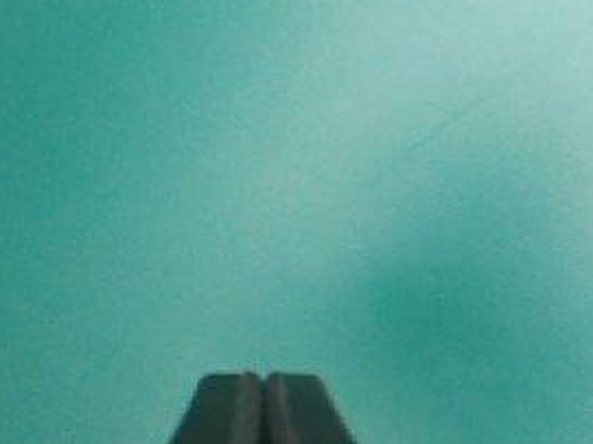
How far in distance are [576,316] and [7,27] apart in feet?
0.384

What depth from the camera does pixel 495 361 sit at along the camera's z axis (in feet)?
0.630

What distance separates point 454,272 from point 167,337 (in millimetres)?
55

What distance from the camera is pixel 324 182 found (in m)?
0.193

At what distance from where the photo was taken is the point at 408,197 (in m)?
0.191

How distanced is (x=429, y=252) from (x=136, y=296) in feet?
0.183

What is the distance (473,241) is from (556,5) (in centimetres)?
4.3

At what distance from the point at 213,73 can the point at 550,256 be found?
0.068 meters

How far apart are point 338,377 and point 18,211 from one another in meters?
0.069

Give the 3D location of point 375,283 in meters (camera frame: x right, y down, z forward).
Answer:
(0.014, 0.011, 0.194)

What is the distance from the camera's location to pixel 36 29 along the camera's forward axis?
203 mm

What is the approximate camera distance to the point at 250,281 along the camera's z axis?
0.653 ft

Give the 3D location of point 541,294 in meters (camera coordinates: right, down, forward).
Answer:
(0.042, 0.012, 0.189)

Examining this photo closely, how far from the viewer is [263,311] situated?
0.199 m

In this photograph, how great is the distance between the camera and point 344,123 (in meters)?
0.191

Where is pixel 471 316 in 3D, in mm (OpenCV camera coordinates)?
(31, 16, 192)

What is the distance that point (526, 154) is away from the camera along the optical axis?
18.7 cm

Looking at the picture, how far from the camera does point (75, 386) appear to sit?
0.208 meters

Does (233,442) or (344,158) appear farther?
(344,158)

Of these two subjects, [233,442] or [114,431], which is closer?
[233,442]

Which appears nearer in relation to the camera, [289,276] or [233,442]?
[233,442]
